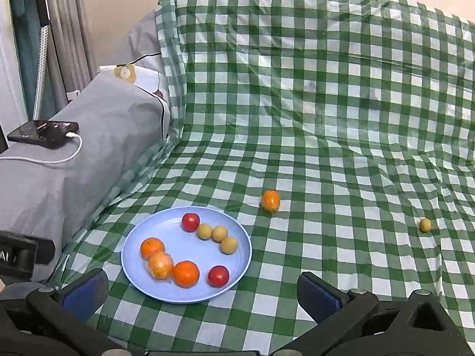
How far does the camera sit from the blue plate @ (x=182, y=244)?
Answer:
18.6 in.
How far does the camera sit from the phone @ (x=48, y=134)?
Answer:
18.2 in.
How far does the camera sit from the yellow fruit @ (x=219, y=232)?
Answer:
18.5 in.
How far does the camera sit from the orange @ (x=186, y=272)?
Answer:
15.6 in.
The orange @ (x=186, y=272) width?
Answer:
1.5 in.
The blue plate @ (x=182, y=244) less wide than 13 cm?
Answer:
No.
